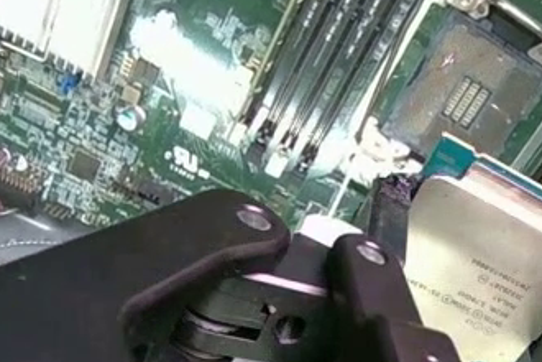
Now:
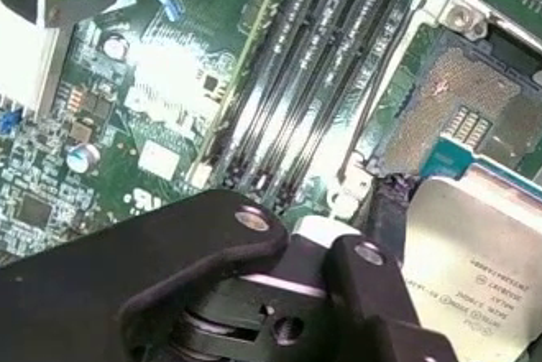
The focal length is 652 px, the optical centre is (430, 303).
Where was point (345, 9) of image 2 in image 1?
out of view
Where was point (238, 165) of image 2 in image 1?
[269, 126]
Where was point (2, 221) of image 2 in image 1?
[55, 174]
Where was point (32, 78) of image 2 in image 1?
[91, 45]
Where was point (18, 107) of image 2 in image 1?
[78, 71]
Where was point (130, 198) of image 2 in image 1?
[170, 155]
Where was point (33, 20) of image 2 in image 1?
out of view
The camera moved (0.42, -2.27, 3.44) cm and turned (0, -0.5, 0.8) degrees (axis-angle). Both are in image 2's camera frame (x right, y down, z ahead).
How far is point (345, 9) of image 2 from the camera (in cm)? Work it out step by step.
In image 1: out of view, so can't triangulate
Estimated depth ≈ 21.8 cm
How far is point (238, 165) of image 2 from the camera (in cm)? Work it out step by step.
In image 1: (269, 126)
Lens distortion: small
With the camera's turn undone = (269, 126) rotated by (0, 0.5, -0.8) degrees = (273, 129)
Shift in y = 129 - 165 = -36 px
Pixels from centre = 129 - 303 = -174 px
Depth = (focal length × move down - pixels from centre × move ahead) / shift = (652 × (-2.27) - (-174) × 3.44) / (-36) = (-1480.04 - (-598.56)) / (-36) = -881.48 / (-36) = 24.5 cm
